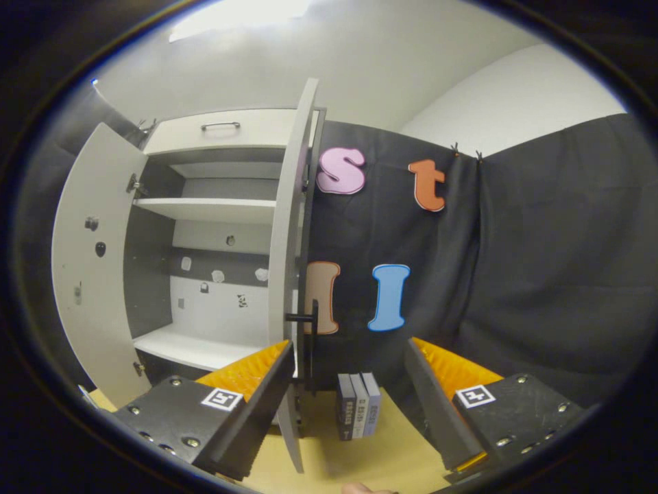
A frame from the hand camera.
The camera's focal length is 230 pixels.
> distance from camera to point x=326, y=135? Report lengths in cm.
About 80.3 cm
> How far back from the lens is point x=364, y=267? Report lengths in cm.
About 75.1 cm
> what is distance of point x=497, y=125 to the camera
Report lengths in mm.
About 781 mm
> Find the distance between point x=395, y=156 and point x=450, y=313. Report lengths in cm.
About 78.1 cm
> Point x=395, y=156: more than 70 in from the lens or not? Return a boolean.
False
